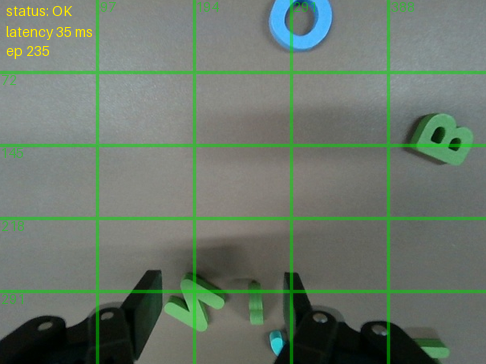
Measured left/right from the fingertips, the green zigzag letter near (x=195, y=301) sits 2.0 centimetres to the left.
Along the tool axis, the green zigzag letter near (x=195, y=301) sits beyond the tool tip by 3.4 centimetres.
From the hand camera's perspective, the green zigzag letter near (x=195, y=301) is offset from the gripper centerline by 2.0 centimetres down.
